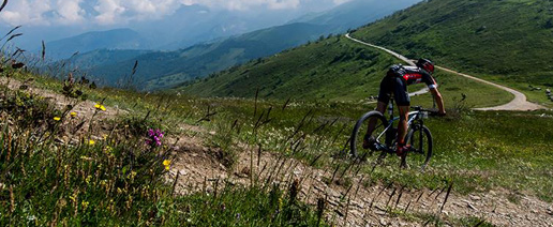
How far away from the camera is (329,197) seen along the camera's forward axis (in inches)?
269

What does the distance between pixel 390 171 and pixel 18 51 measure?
9.36 m

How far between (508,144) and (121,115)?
22151 millimetres

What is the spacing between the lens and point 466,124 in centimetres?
2770

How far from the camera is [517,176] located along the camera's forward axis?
1449 cm

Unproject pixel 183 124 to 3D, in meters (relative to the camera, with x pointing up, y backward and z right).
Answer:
(-0.29, -9.45, -2.41)

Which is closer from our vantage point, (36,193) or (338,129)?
(36,193)

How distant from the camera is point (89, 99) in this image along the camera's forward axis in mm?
9677

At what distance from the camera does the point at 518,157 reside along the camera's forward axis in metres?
19.3

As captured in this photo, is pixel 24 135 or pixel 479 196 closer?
pixel 24 135

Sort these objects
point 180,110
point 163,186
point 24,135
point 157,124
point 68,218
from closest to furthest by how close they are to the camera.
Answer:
point 68,218
point 24,135
point 163,186
point 157,124
point 180,110

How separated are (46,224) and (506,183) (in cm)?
1315

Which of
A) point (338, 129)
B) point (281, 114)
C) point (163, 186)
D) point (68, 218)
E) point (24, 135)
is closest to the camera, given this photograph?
point (68, 218)

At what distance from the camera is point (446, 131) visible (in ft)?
76.0

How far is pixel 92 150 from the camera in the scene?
4300mm

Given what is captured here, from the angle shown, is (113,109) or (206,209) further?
(113,109)

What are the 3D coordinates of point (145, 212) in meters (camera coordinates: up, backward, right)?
(-0.95, -3.53, -1.26)

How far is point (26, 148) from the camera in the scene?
3.54m

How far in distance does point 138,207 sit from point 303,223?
2.05 meters

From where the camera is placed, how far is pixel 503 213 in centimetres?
984

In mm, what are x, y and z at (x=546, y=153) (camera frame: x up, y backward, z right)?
(-2113, -21845, 14450)

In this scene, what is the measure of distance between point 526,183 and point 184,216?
42.7 feet

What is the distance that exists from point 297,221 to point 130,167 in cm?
212
